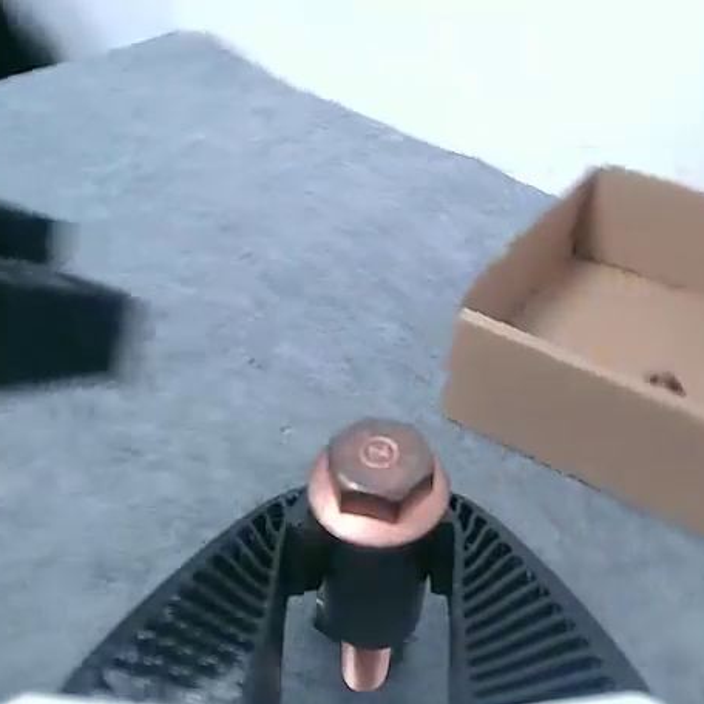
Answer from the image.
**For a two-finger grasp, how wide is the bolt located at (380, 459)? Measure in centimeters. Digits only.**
1.7

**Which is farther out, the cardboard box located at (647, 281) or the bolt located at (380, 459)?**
cardboard box

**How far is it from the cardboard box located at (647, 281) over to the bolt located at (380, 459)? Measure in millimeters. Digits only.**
371

